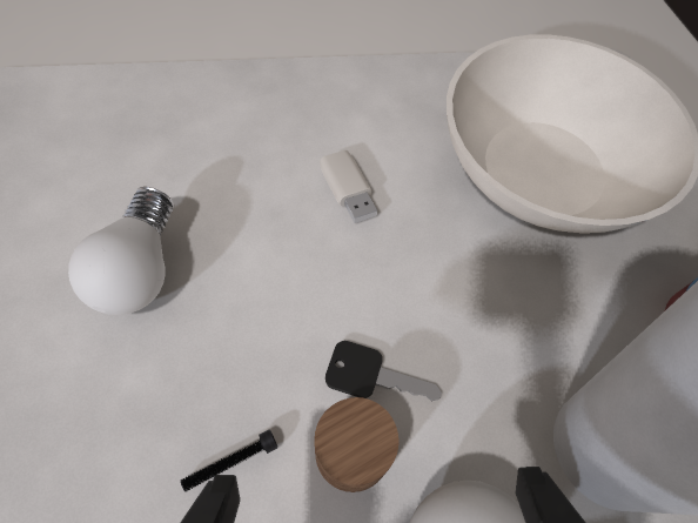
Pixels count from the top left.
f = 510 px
Prompt: Looking at the image, does the bulb at (123,257) sit to the right of the end effector? (Y/N)
Response: N

Prompt: Hey, is the hand aimed at the cup at (664,410) to within about 5cm? (Y/N)
Response: N

Prompt: Tell me whether the bowl at (571,134) is left or right of the end effector.
Response: right

Prompt: Hey, is the hand aimed at the bolt at (230,461) to within about 2.6cm? (Y/N)
Response: N

Prompt: Could you work out how far sideways the hand needs to shift to line up with the cylinder at (355,444), in centimeters?
Response: 0.6 to the left

Prompt: Current distance from fingertips to the key at (370,374), in centimeters? Just the number.
Response: 7.9

Prompt: offset fingertips→the spot at (638,410), gripper frame, all three axes
Answer in centimeters.
Response: 7.1 to the right, then 1.1 up, then 1.5 forward

Prompt: Nearest to the fingers out of the spot at (241,58) and the spot at (176,214)?
Response: spot at (176,214)

